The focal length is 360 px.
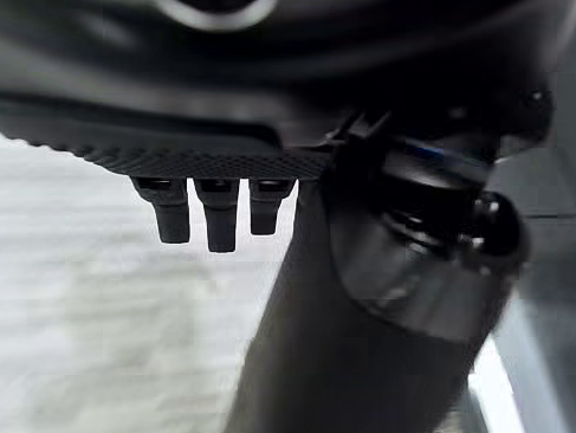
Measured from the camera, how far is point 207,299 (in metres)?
0.582

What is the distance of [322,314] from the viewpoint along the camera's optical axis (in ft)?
0.196

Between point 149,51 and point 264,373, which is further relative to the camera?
point 264,373

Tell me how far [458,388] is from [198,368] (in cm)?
55.2

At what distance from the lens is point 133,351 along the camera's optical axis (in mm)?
534

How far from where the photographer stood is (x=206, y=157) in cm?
7.0

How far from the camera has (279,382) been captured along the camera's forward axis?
69mm

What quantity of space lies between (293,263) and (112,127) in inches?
1.54

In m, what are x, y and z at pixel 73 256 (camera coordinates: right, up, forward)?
(-0.344, -0.064, 0.560)

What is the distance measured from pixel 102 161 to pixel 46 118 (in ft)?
0.055

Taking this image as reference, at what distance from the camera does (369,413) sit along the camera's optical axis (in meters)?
0.061

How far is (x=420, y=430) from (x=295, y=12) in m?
0.069

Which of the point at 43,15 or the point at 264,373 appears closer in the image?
the point at 43,15

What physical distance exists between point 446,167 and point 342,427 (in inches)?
1.88

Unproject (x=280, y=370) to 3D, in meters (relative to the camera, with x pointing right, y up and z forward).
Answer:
(-0.001, -0.030, 0.069)

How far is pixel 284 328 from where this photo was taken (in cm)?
6.7

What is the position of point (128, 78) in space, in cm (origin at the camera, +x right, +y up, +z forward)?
(-2.4, 2.0, 5.2)

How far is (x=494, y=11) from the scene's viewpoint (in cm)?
4.9

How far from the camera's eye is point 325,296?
0.059 meters

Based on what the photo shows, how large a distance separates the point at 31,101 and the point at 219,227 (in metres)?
0.108
